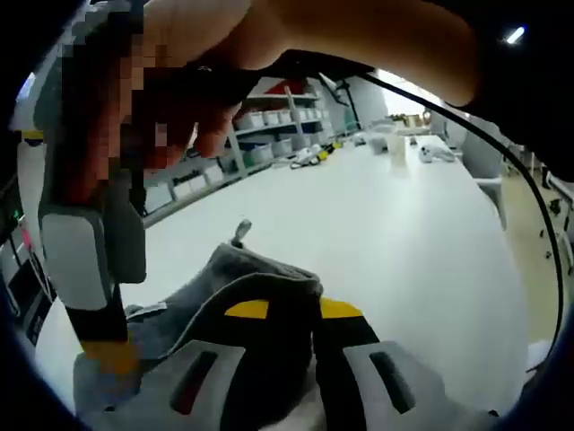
> Can you measure point x=314, y=86 to the white table @ x=386, y=242?
A: 18.7 m
B: 5.2 m
C: 12.2 m
D: 8.0 m
B
> Can you tell how far the white table @ x=386, y=242 is from the camera?
A: 0.4 m
B: 0.2 m
B
> If you measured straight from point x=239, y=138 to point x=441, y=224 with a ruler, what would you get?
A: 10.1 m
B: 5.9 m
C: 3.4 m
D: 17.4 m
C
> Compute the depth difference, point x=239, y=138 minus point x=204, y=173.
A: 0.2 m
B: 0.4 m
C: 0.1 m
D: 0.8 m
D
> What's the depth to point x=188, y=276?
A: 0.1 m
B: 0.3 m
B
> Depth check: is point x=314, y=86 in front of point x=443, y=236 from the camera's point of view?
A: No
B: Yes
A
